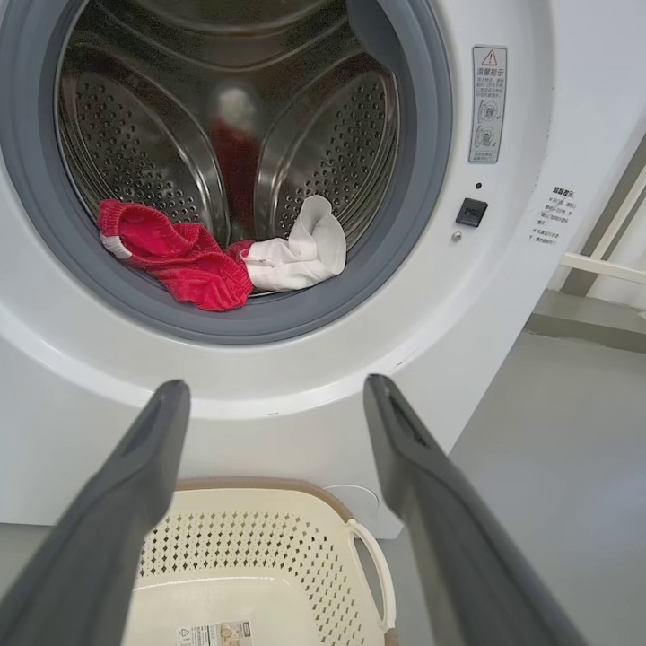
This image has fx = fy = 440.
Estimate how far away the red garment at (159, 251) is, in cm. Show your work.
True size ~ 14.1 cm
Opposite edges: (100, 230), (251, 284)
Size in the image = sqrt((251 - 100)**2 + (284 - 230)**2) = 160 px
Depth = focal length * true size / size in the image = 440 * 14.1 / 160 = 38.8 cm
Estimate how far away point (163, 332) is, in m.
0.38
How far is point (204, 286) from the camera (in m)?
0.41
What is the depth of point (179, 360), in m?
0.39
